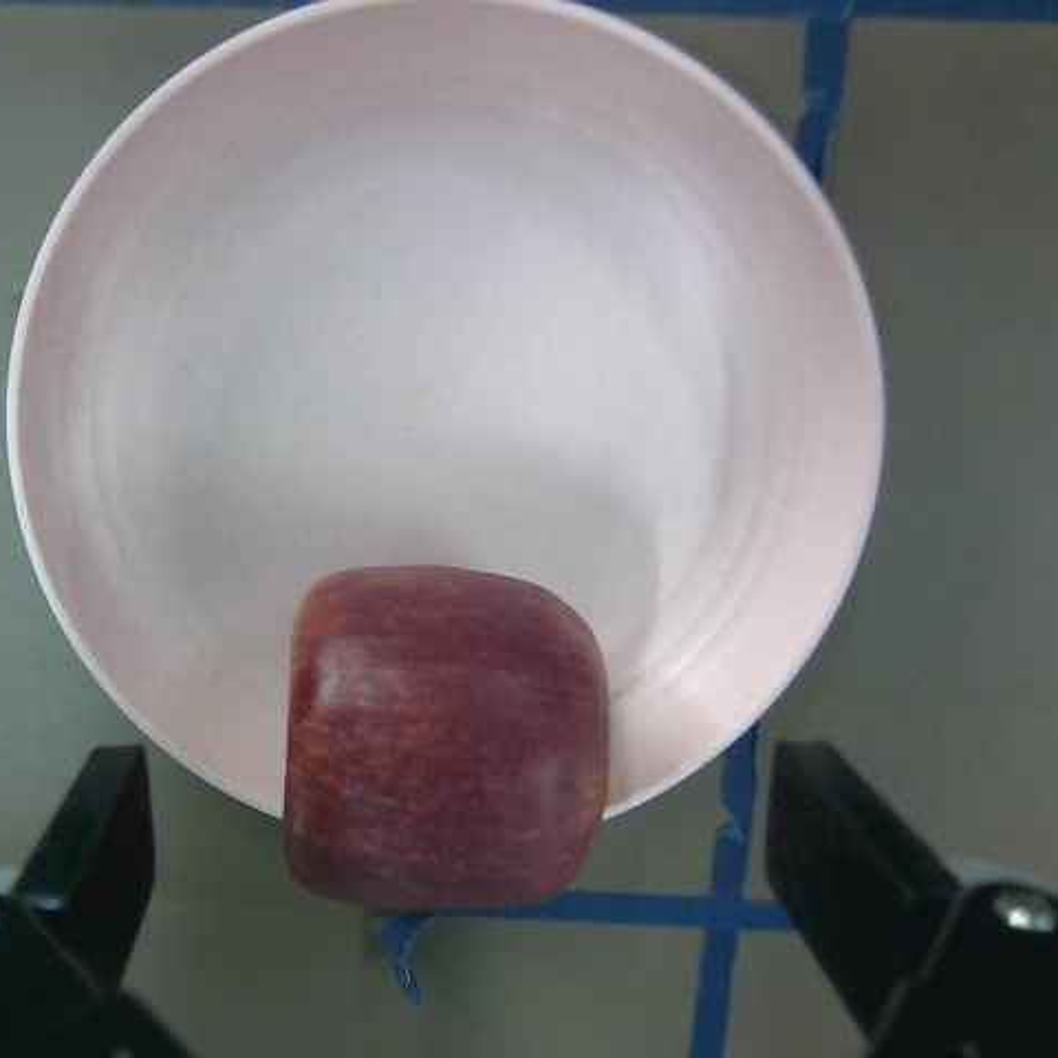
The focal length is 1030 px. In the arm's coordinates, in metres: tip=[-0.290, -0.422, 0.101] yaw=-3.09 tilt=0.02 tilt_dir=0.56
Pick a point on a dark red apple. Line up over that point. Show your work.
Dark red apple: pixel (448, 693)
Where the gripper would land: (450, 683)
Offset right in the picture ≈ 0.000 m
Offset up in the picture ≈ -0.002 m
Picture right, in the arm's axes = (cos(yaw), sin(yaw)) = (cos(-3.09), sin(-3.09)) = (-0.999, -0.052)
Picture up, in the arm's axes = (-sin(yaw), cos(yaw)) = (0.052, -0.999)
Move = offset right × picture right + offset up × picture up = 0.000 × (-0.999, -0.052) + (-0.002) × (0.052, -0.999) = (0.000, 0.002) m
New position = tip + move = (-0.290, -0.422) + (0.000, 0.002) = (-0.290, -0.420) m
Distance to move = √(0.000² + 0.002²) = 0.002 m
Lined up already (within 0.02 m)? 0.002 < 0.02, so yes
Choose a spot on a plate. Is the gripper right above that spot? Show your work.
Plate: pixel (430, 281)
Where the gripper would land: (450, 683)
Offset right in the picture ≈ -0.003 m
Offset up in the picture ≈ 0.076 m
Picture right, in the arm's axes = (cos(yaw), sin(yaw)) = (cos(-3.09), sin(-3.09)) = (-0.999, -0.052)
Picture up, in the arm's axes = (-sin(yaw), cos(yaw)) = (0.052, -0.999)
Move = offset right × picture right + offset up × picture up = -0.003 × (-0.999, -0.052) + 0.076 × (0.052, -0.999) = (0.007, -0.076) m
New position = tip + move = (-0.290, -0.422) + (0.007, -0.076) = (-0.283, -0.498) m
Distance to move = √(0.007² + (-0.076)²) = 0.076 m
Lined up (within 0.02 m)? 0.076 ≥ 0.02, so no
